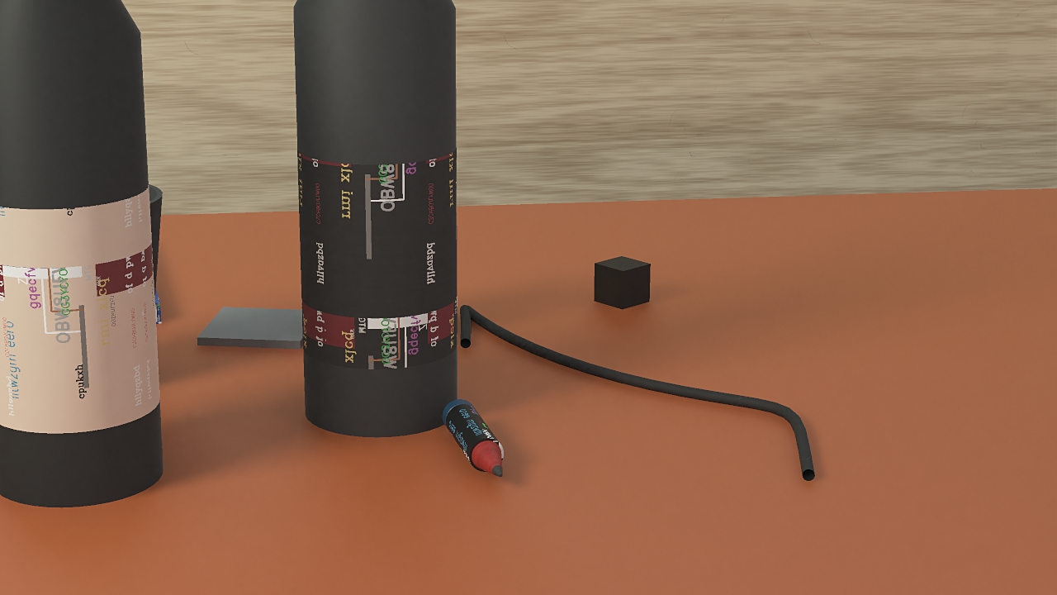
[request] Going by depth from the camera, is the tile at (254, 328) the nearer one relative to the marker at (474, 436)? Yes or no?
[reply] No
[request] i need the depth for the spot at pixel (898, 452)
Answer in centimetres.
[reply] 104.3cm
[request] is the spot at pixel (320, 406) more distant from the lens than the cube at (622, 282)
Yes or no?
[reply] No
[request] So how far away from us is the spot at pixel (803, 453) in this picture (centimetres)?
[reply] 102.3cm
[request] Tell me how far into the scene the spot at pixel (687, 35) sits, measured from the camera. Answer in centimetres.
[reply] 172.1cm
[request] What's the depth to the spot at pixel (465, 442) (centimetres)?
[reply] 101.7cm
[request] Tell me the distance from the viewpoint to the spot at pixel (333, 271). Answer in centimetres.
[reply] 103.8cm
[request] how far away is the spot at pixel (482, 533) from the camera in this shot
Answer in centimetres.
[reply] 93.5cm
